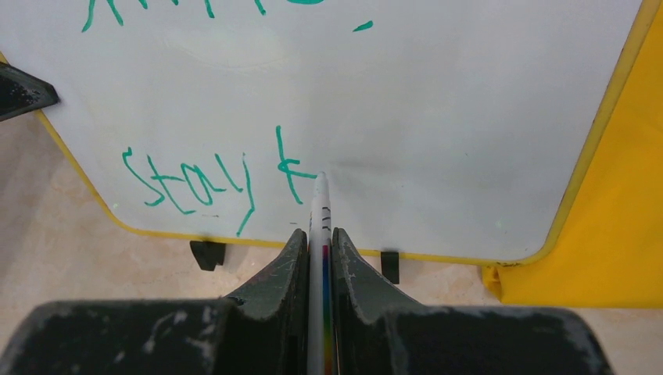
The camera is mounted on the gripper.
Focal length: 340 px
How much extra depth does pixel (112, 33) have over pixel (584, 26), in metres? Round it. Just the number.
0.05
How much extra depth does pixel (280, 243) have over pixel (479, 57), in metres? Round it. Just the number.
0.12
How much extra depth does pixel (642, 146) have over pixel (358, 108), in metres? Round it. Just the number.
0.03
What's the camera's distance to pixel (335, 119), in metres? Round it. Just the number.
0.20
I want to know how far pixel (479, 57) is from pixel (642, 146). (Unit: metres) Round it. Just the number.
0.15
